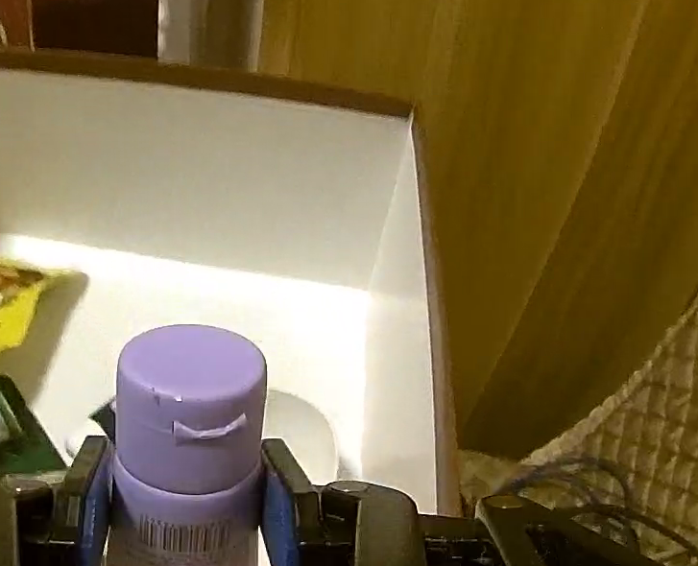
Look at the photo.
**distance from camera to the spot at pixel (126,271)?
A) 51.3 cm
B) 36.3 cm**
B)

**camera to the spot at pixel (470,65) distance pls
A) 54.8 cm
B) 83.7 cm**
A)

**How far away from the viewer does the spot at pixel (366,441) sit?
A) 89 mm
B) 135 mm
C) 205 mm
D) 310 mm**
D)

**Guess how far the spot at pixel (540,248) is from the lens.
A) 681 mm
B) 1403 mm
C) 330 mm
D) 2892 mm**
A)

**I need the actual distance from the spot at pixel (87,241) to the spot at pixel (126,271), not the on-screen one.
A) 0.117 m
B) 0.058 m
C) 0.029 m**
C)

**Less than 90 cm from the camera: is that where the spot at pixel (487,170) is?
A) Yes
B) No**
A)

